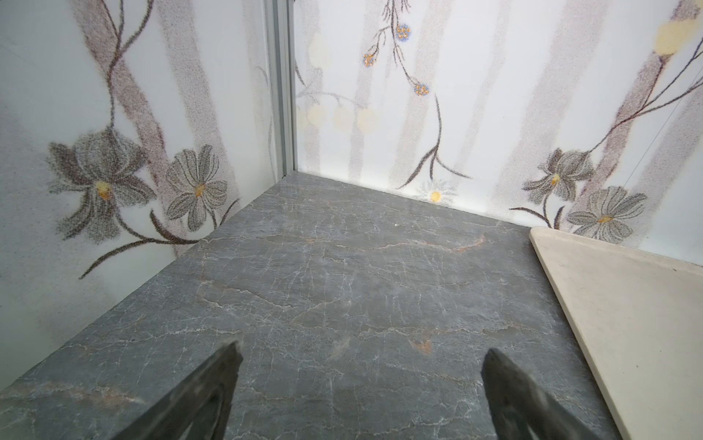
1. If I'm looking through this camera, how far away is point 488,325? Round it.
Roughly 10 in.
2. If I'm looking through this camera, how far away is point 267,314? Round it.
Roughly 9 in.
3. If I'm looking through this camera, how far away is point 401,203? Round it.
Roughly 17 in.
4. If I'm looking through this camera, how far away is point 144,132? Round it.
Roughly 10 in.
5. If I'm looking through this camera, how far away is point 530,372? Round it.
Roughly 9 in.
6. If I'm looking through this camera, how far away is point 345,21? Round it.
Roughly 16 in.
